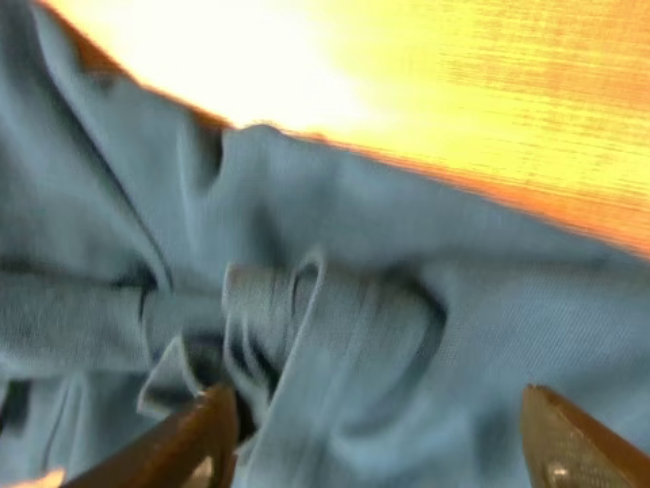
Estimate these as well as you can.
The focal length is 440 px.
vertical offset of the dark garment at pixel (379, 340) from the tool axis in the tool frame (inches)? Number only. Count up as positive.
-1.3

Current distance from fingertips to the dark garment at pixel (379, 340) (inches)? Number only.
2.9

